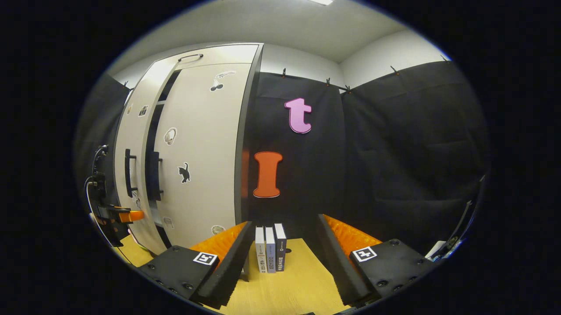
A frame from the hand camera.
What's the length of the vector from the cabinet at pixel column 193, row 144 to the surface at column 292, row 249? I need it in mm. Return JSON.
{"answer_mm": 813}
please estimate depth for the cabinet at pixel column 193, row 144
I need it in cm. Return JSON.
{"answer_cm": 30.7}
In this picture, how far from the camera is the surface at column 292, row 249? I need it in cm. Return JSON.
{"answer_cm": 68.0}
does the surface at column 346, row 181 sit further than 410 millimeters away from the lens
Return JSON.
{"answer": true}
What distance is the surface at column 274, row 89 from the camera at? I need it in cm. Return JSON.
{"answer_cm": 89.1}
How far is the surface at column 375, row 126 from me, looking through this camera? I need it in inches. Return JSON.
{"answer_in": 28.5}
